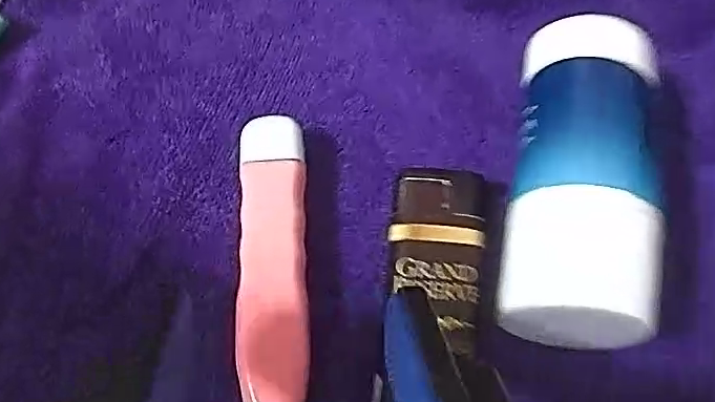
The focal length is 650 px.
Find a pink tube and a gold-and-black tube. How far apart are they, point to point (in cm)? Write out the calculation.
Pink tube: pixel (272, 297), depth ≈ 14.4 cm
Gold-and-black tube: pixel (435, 255), depth ≈ 14.6 cm
Difference in the image plane ≈ 3.9 cm
Depth difference = 14.6 − 14.4 = 0.2 cm
Distance = √(difference in the image plane² + depth difference²) = √(3.9² + 0.2²) = 3.9 cm
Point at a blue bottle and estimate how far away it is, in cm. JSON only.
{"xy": [587, 192], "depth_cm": 12.4}
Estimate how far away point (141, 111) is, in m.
0.189
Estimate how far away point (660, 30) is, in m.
0.162
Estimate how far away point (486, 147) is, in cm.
16.8
